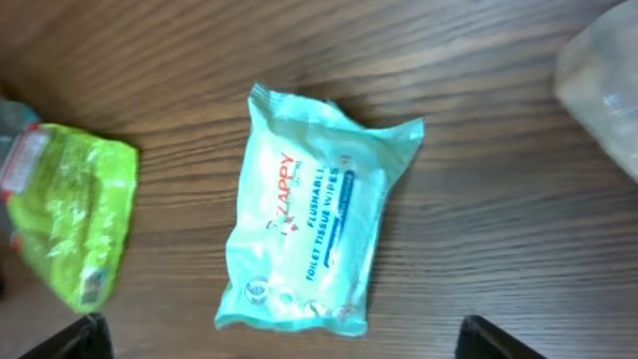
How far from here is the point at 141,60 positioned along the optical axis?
0.914 ft

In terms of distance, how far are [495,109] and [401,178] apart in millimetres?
54

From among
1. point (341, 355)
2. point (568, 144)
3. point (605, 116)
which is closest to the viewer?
point (605, 116)

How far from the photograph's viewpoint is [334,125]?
0.710ft

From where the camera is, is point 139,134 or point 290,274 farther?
point 139,134

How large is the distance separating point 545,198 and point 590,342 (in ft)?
0.23

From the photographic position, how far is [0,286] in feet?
1.34

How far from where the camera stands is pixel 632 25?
0.511 ft

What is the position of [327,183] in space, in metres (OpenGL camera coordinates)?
(0.003, -0.002, -0.209)

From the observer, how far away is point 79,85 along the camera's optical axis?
0.997ft

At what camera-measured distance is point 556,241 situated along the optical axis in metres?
0.22

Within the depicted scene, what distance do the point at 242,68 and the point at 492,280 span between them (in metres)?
0.17

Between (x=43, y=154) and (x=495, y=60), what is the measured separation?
0.27 metres

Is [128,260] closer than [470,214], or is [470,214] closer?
[470,214]

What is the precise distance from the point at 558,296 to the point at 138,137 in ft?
0.82

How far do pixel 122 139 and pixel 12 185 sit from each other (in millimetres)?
75

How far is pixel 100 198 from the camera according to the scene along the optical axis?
305 mm

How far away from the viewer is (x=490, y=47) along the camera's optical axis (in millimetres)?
207

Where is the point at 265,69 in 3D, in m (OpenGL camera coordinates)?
(-0.029, 0.058, -0.249)

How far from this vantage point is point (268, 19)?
0.24m

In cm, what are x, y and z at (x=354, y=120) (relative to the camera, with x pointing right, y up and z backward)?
(1.7, 2.9, -23.9)

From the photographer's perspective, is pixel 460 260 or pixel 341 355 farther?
pixel 341 355

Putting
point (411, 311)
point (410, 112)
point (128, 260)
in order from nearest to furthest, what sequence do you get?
point (410, 112), point (411, 311), point (128, 260)
